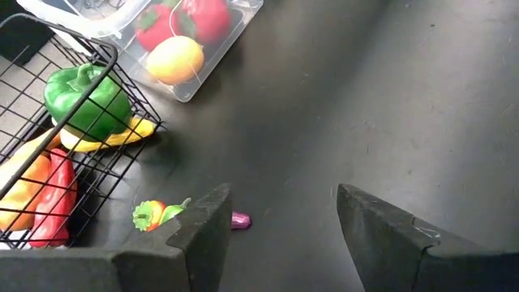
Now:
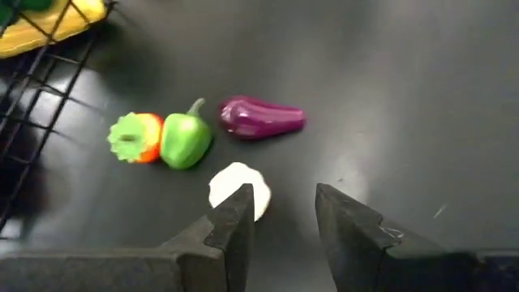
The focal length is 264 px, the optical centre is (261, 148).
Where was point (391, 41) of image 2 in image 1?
[319, 175]
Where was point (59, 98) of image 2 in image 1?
[116, 179]
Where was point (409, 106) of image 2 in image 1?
[321, 224]
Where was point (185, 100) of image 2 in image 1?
[184, 193]
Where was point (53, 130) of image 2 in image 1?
[108, 197]
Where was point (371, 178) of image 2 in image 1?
[284, 271]
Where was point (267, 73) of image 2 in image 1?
[236, 184]
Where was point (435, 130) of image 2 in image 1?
[335, 245]
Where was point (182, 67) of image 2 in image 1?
[188, 171]
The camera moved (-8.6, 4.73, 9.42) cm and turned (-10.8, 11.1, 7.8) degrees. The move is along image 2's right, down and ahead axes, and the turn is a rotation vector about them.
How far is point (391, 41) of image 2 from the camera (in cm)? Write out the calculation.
In image 1: (319, 175)
Lens distortion: small
Corrected for the turn = (319, 175) rotated by (10.8, -11.1, -7.8) degrees = (267, 121)
Parallax in x = 267 - 391 = -124 px
Pixels from centre = 267 - 261 = 6 px
Depth = (focal length × move right - pixels from centre × move ahead) / parallax = (264 × (-8.6) - 6 × 9.42) / (-124) = (-2270.4 - 56.52) / (-124) = -2326.92 / (-124) = 18.8 cm
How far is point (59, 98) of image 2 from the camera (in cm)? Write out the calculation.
In image 1: (116, 179)
Lens distortion: small
Corrected for the turn = (116, 179) rotated by (10.8, -11.1, -7.8) degrees = (46, 156)
Parallax in y = 156 - 98 = 58 px
Pixels from centre = 156 - 148 = 8 px
Depth = (focal length × move down - pixels from centre × move ahead) / parallax = (264 × 4.73 - 8 × 9.42) / 58 = (1248.72 - 75.36) / 58 = 1173.36 / 58 = 20.2 cm
